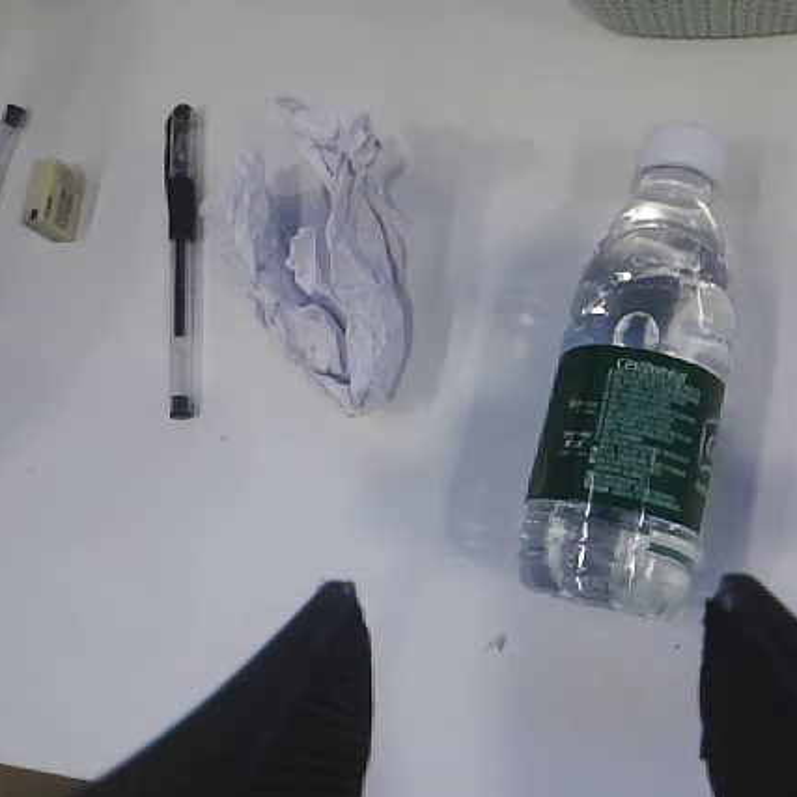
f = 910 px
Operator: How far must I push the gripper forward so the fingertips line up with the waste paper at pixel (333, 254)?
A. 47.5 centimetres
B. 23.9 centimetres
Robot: B
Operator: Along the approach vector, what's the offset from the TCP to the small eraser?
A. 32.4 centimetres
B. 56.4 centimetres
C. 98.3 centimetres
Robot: A
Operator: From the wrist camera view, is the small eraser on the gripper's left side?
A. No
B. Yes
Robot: B
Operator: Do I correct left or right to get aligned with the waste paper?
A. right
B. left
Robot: B
